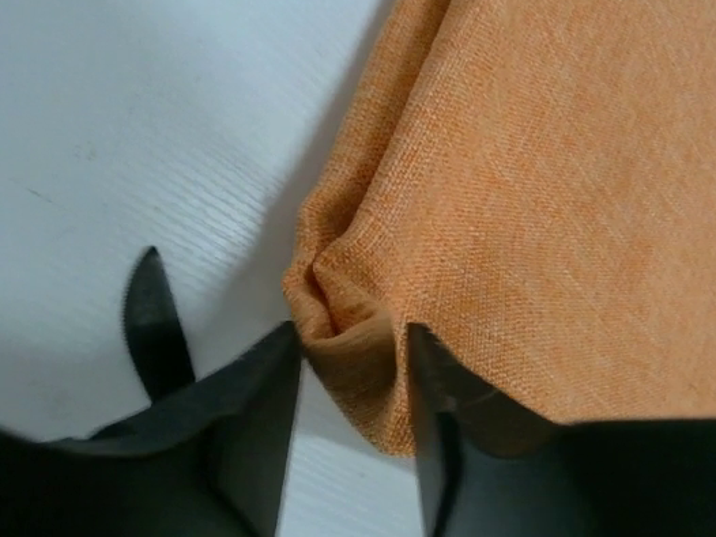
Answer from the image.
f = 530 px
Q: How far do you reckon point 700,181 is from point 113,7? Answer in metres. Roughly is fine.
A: around 0.30 metres
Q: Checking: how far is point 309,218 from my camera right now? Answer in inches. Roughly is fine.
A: around 6 inches
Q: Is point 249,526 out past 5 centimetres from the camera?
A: yes
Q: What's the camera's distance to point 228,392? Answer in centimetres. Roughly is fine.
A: around 9 centimetres
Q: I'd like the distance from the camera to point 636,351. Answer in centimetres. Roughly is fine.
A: around 26 centimetres
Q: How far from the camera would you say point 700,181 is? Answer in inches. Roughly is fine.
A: around 12 inches
